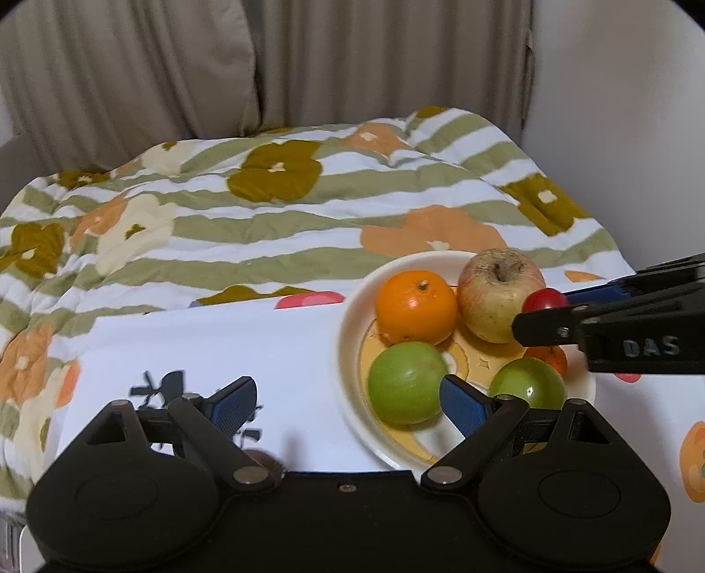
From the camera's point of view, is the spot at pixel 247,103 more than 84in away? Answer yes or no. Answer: no
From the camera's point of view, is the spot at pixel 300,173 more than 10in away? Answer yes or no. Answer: yes
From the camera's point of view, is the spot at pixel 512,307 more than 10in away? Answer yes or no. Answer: no
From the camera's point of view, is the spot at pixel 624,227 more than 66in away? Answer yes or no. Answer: no
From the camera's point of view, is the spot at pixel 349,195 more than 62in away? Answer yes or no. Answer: no
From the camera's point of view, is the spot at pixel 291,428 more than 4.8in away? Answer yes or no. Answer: yes
